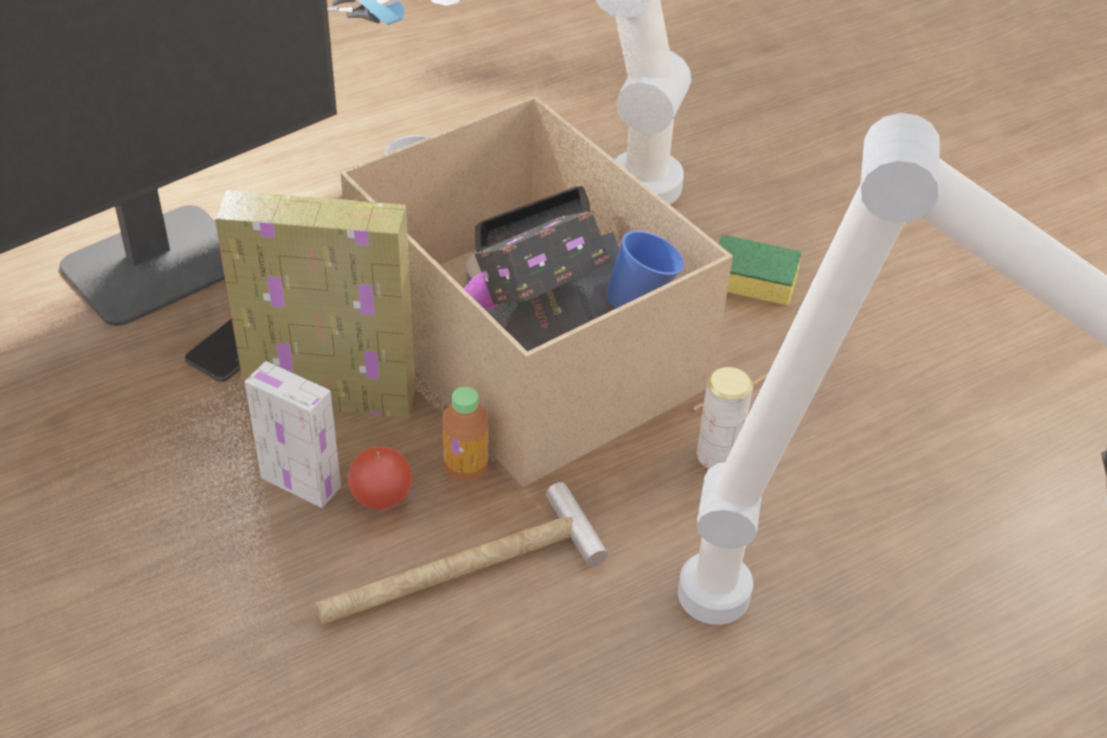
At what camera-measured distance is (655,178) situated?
2105 millimetres

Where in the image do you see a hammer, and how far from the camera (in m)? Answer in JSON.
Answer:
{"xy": [476, 558], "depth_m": 1.626}

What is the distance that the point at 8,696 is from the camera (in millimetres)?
1509

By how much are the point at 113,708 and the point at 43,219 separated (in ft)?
2.163

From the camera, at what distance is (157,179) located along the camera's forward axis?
1909 mm

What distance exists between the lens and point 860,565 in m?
1.665

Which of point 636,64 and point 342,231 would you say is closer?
point 342,231

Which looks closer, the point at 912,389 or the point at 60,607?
the point at 60,607

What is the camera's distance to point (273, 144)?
2.203 meters

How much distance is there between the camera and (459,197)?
1955 millimetres

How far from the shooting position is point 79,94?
1.757 meters

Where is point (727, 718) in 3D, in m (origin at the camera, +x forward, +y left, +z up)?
(1.517, -0.183, -0.367)

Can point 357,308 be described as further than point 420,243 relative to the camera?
No

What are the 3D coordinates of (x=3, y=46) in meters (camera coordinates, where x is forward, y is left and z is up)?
(1.656, 0.630, 0.370)

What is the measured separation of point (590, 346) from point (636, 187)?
0.272 m

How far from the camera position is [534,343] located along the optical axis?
70.19 inches

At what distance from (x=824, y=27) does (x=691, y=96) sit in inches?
12.97

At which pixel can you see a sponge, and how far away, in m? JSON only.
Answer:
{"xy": [761, 269], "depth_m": 1.970}

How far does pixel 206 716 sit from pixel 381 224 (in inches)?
22.05
